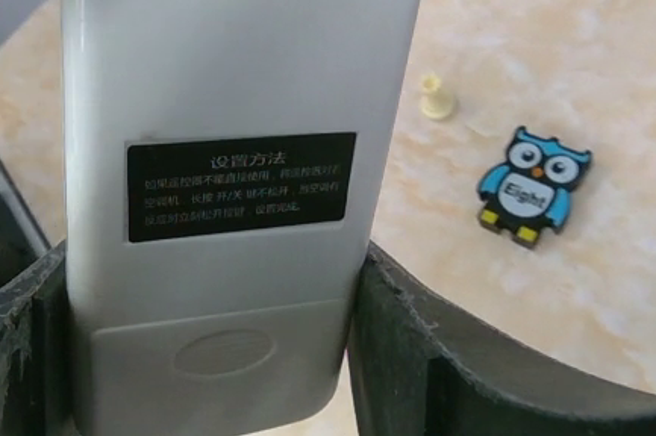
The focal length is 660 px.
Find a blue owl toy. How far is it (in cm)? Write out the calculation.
Pixel: (527, 185)
Edges: (510, 232), (550, 140)
Span in pixels = √((550 − 510)² + (232 − 140)²) = 100 px
True span ≈ 6.4 cm
Depth = focal length × true span ÷ span in pixels = 660 × 6.4 ÷ 100 = 42.2 cm
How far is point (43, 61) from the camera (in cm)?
68.0
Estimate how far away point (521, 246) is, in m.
0.409
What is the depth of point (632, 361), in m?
0.363
